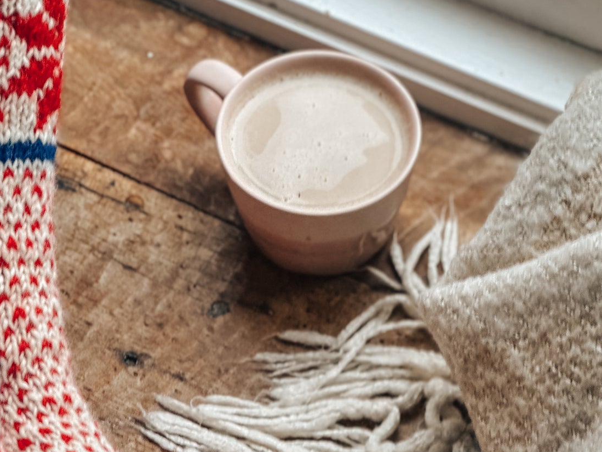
- The rim of mug @ column 342, row 59 is how far from the camera? No need to be exact.
- I'd say 30 inches.
- Let me know the depth of the ceramic mug @ column 301, row 222. No need to be exact.
- It's roughly 29 inches from the lens.
- Quick one: depth of the frothy foam on drink? No need to be exact.
- 30 inches.
- Report the depth value at the spot at column 489, row 5. No need to be exact.
- Estimated at 34 inches.
- For this image, determine the depth of the spot at column 376, row 363. No need to be exact.
- It's 30 inches away.
- Quick check: how far is the rim of mug @ column 342, row 59 from the frothy foam on drink @ column 319, row 140? No need to be exact.
- roughly 2 inches
- Find the real distance, not the image one, between the ceramic mug @ column 301, row 222 and the spot at column 489, row 5. No need to be exact.
- 8 inches
